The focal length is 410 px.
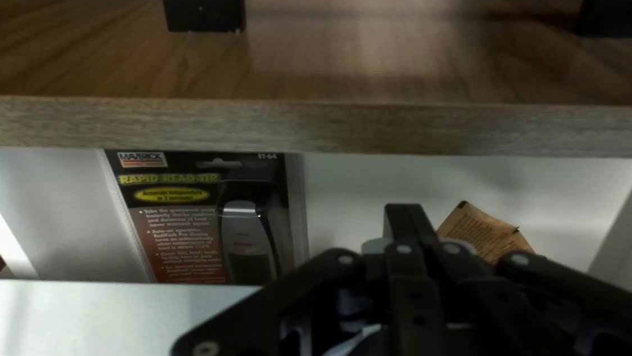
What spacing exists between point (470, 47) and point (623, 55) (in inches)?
2.37

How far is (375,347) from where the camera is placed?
88mm

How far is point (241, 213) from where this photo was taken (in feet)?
0.84

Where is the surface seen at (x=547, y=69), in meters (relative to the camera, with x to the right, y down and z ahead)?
(0.087, -0.041, 0.155)

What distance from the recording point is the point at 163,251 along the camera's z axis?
0.31 m

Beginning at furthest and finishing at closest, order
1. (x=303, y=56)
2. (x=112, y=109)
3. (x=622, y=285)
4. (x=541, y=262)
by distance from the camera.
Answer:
(x=622, y=285) → (x=303, y=56) → (x=112, y=109) → (x=541, y=262)

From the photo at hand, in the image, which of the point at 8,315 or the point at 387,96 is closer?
the point at 387,96

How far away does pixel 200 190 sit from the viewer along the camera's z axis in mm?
277

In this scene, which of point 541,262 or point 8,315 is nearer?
point 541,262

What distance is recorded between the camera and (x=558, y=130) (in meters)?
0.13

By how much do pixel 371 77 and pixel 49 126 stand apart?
0.11 metres

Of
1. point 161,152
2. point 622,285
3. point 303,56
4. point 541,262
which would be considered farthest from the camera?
point 622,285

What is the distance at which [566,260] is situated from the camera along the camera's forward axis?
0.31 m

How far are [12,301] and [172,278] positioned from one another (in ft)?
0.50

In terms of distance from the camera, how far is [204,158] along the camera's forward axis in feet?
0.86

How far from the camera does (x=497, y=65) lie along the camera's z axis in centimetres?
15.8

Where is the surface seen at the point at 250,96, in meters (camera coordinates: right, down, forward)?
(-0.021, -0.027, 0.137)

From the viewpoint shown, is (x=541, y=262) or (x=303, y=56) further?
(x=303, y=56)

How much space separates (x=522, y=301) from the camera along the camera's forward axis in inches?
3.70

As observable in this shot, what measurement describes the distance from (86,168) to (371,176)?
17.9 cm

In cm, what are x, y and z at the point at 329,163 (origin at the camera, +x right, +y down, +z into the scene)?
(0.9, -1.0, 27.2)

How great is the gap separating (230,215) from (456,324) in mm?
179

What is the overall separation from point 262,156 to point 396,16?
0.370ft
